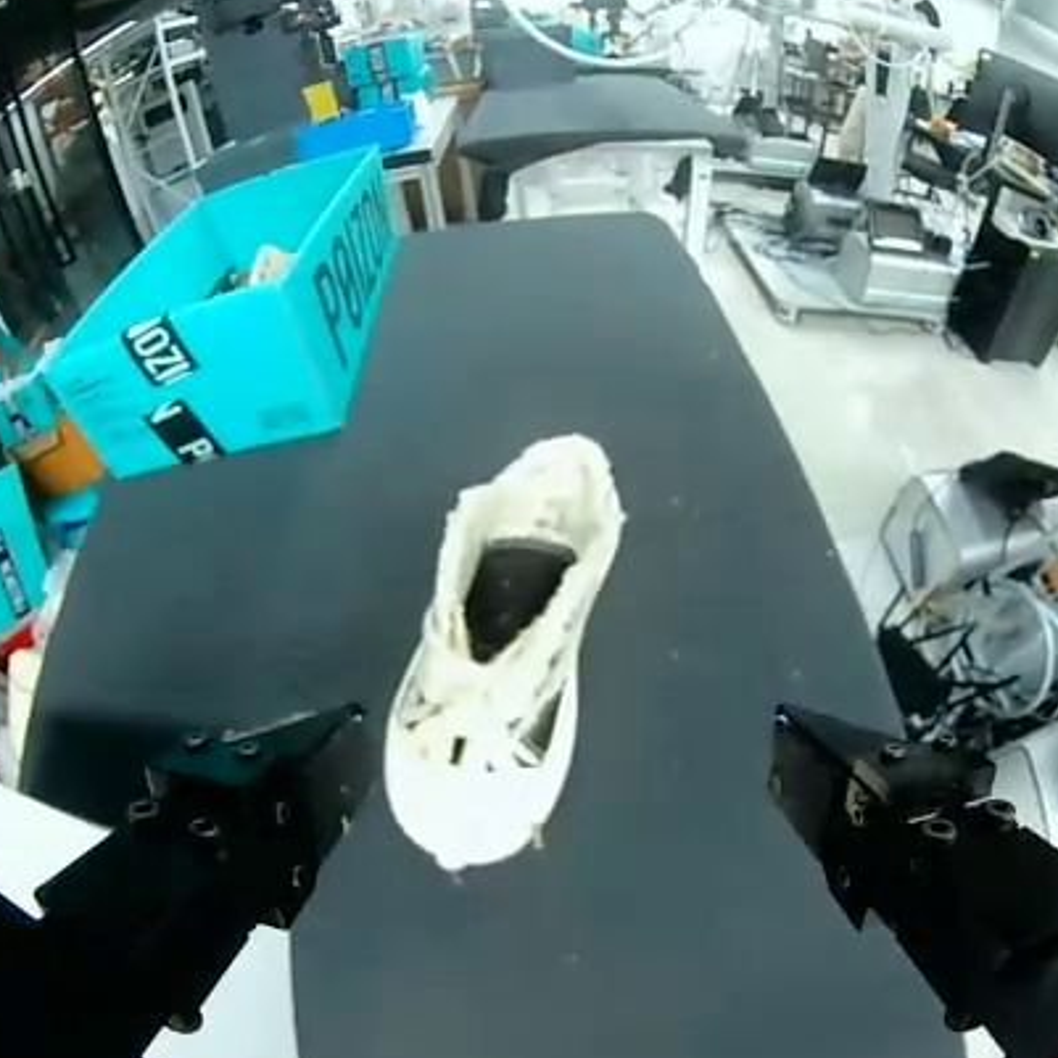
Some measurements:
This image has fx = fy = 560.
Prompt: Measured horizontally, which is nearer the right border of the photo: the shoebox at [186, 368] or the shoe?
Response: the shoe

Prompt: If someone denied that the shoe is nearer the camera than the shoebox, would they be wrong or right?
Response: wrong

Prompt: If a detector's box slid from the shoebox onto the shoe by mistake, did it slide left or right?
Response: right

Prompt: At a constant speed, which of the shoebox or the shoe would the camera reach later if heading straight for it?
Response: the shoebox

